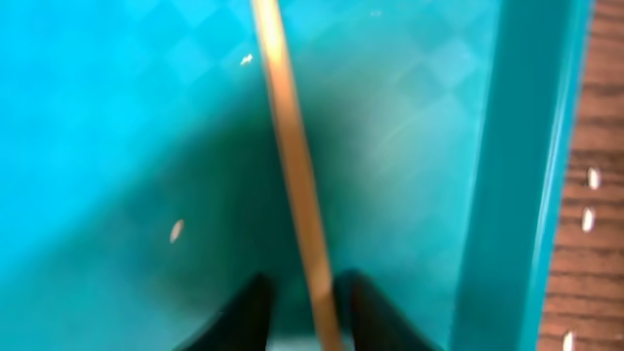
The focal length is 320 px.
The surface at (x=219, y=61) appears at a camera distance of 9.3 cm.
The camera is separated from the surface at (x=57, y=227) by 9.6 cm.
The estimated depth of the surface at (x=411, y=281) from the camera is 9.6 cm.
The camera sees the surface at (x=538, y=26) at a depth of 8.4 cm.
In this image, the depth of the surface at (x=373, y=15) is roughly 9.2 cm.
The actual distance between the surface at (x=57, y=227) and the surface at (x=373, y=15) is close to 11.5 cm.
The Euclidean distance from the surface at (x=538, y=26) to the surface at (x=411, y=281) measures 7.9 cm.
